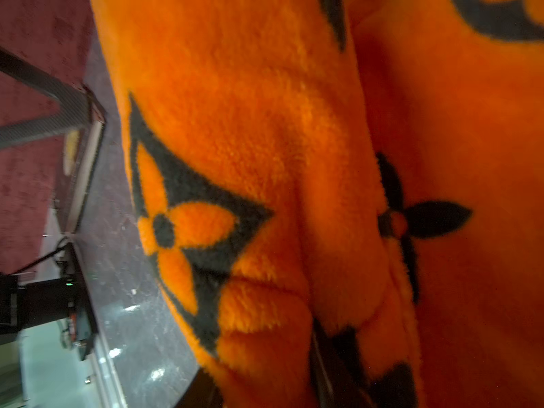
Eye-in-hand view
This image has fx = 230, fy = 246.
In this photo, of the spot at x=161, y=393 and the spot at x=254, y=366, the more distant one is the spot at x=161, y=393.
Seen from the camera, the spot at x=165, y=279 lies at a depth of 69 millimetres.
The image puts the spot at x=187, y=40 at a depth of 59 millimetres.
